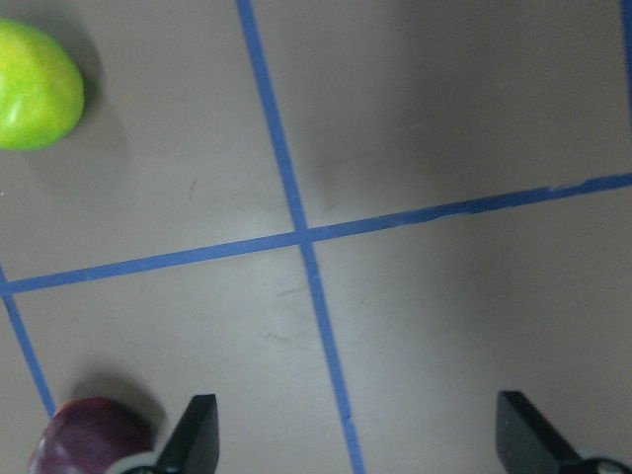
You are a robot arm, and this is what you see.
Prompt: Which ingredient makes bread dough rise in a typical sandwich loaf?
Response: Yeast

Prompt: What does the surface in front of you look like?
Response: Grey with a grid of blue lines

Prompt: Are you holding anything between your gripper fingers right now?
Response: No, the space between my gripper fingers is empty.

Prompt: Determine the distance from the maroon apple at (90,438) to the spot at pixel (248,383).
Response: 11.6 centimetres

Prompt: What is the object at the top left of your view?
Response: A green apple, by the look of it

